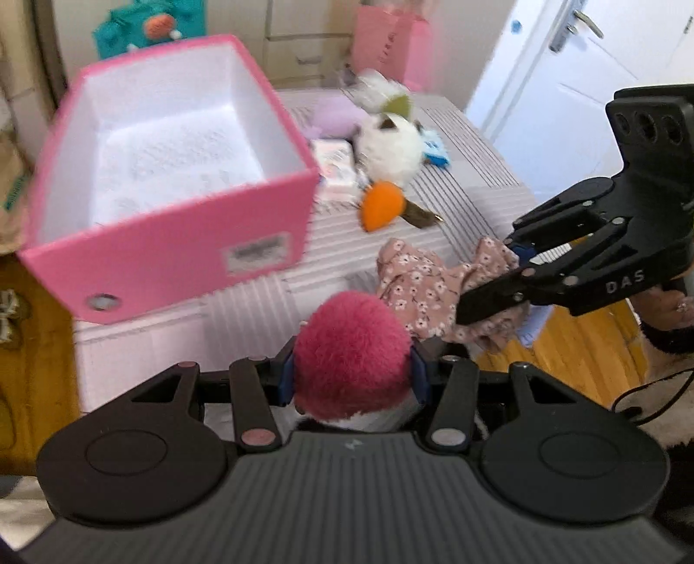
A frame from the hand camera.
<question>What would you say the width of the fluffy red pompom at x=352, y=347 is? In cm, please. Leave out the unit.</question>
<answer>4.8</answer>
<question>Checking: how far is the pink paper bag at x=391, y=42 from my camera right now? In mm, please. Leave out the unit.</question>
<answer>770</answer>
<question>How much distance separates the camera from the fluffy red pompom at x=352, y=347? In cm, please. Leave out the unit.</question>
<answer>12.9</answer>
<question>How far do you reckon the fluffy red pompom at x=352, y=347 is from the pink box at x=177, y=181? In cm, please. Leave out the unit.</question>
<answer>28.6</answer>
